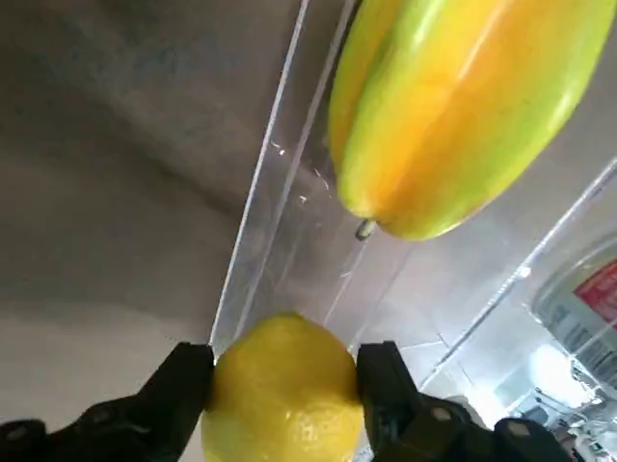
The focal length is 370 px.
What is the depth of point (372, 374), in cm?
11.7
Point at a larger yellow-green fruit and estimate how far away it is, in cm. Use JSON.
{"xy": [463, 107], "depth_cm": 9.9}
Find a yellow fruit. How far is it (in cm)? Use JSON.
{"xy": [284, 390], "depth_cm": 11.9}
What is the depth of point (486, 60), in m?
0.093
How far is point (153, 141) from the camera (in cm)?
12.9
